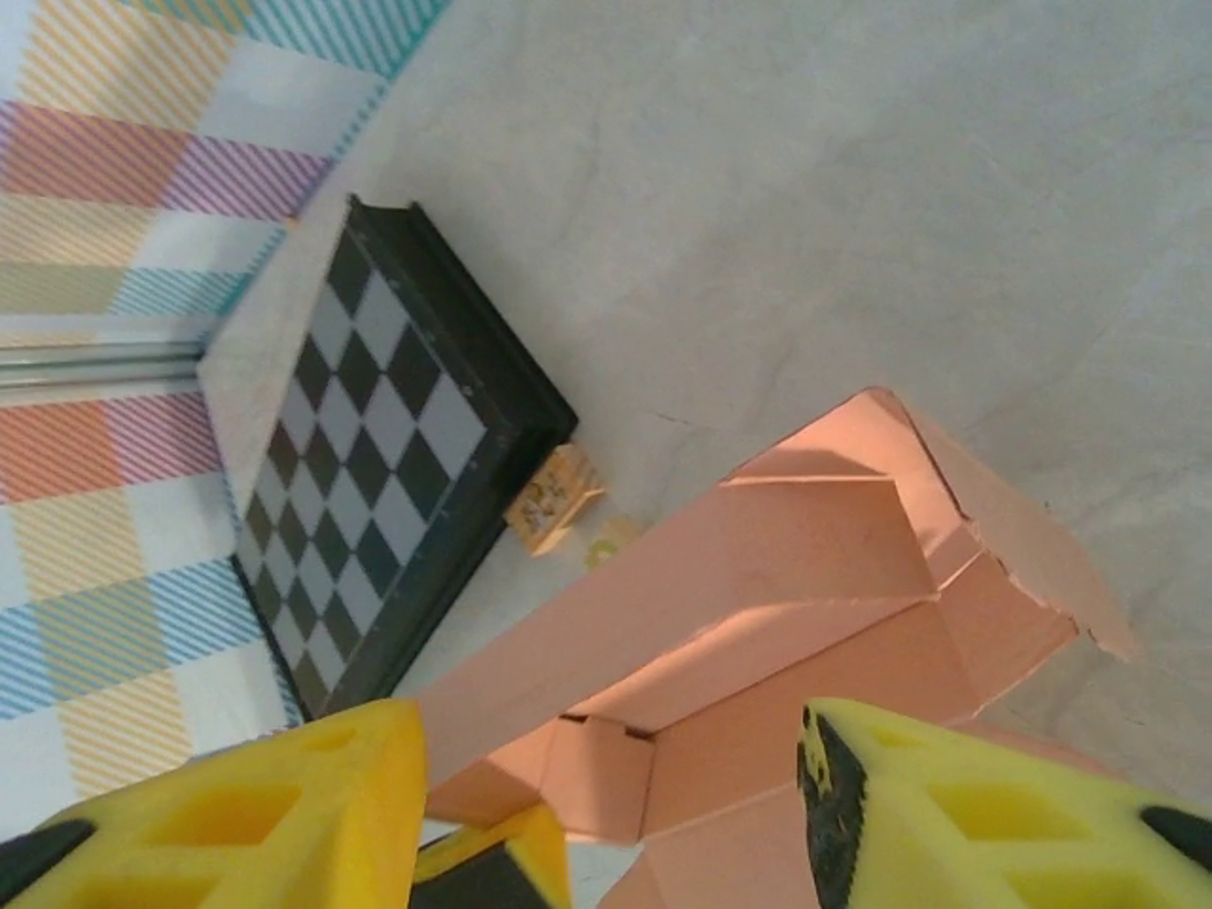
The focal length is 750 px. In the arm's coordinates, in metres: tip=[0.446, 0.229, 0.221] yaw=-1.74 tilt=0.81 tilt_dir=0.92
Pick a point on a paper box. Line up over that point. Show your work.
Paper box: pixel (864, 563)
Going straight down, the gripper lands at: (935, 561)
Gap right in the image ≈ -0.010 m
Gap up in the image ≈ 0.001 m
Image right, in the arm's axes = (cos(yaw), sin(yaw)) = (cos(-1.74), sin(-1.74)) = (-0.168, -0.986)
Image up, in the arm's axes = (-sin(yaw), cos(yaw)) = (0.986, -0.168)
Move = gap right × image right + gap up × image up = -0.010 × (-0.168, -0.986) + 0.001 × (0.986, -0.168) = (0.003, 0.010) m
Goal = tip + move = (0.446, 0.229) + (0.003, 0.010) = (0.449, 0.239) m
Length of the move = √(0.003² + 0.010²) = 0.010 m
Lined up before the move (within 0.02 m)? 0.010 < 0.02, so yes
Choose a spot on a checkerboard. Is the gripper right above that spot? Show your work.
Checkerboard: pixel (402, 444)
Going straight down, the gripper lands at: (935, 561)
Gap right in the image ≈ -0.299 m
Gap up in the image ≈ 0.007 m
Image right, in the arm's axes = (cos(yaw), sin(yaw)) = (cos(-1.74), sin(-1.74)) = (-0.168, -0.986)
Image up, in the arm's axes = (-sin(yaw), cos(yaw)) = (0.986, -0.168)
Move = gap right × image right + gap up × image up = -0.299 × (-0.168, -0.986) + 0.007 × (0.986, -0.168) = (0.057, 0.294) m
Goal = tip + move = (0.446, 0.229) + (0.057, 0.294) = (0.503, 0.523) m
Length of the move = √(0.057² + 0.294²) = 0.299 m
Lined up (within 0.02 m)? 0.299 ≥ 0.02, so no
